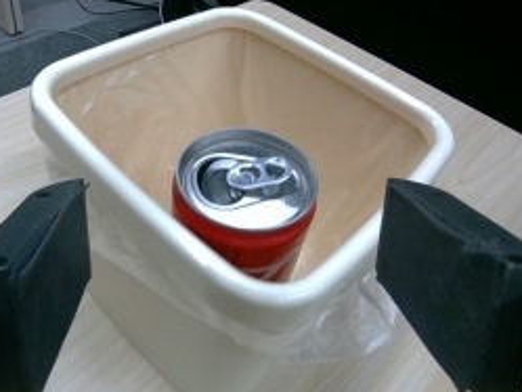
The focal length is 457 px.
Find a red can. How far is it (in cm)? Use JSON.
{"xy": [244, 202], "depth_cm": 16.6}
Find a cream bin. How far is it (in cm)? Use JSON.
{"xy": [74, 80], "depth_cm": 21.9}
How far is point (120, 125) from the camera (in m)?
0.264
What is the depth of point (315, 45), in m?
0.259
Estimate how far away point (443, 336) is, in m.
0.078
